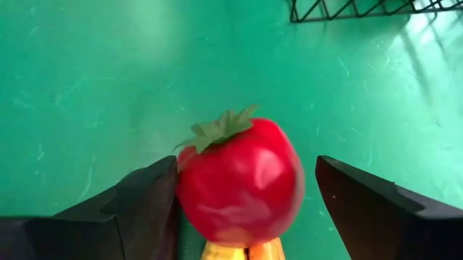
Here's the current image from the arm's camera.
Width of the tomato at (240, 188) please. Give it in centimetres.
5.9
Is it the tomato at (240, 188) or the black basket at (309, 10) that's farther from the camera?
black basket
